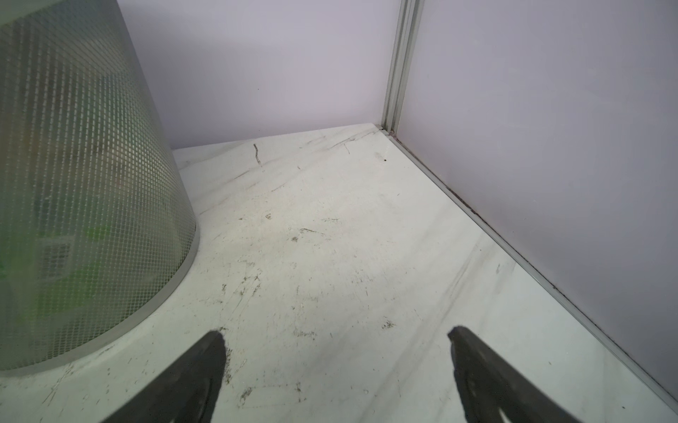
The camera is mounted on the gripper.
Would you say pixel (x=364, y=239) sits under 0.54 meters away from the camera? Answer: Yes.
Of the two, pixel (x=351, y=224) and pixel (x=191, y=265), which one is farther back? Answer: Pixel (x=351, y=224).
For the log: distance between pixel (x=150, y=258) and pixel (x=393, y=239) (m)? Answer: About 0.269 meters.
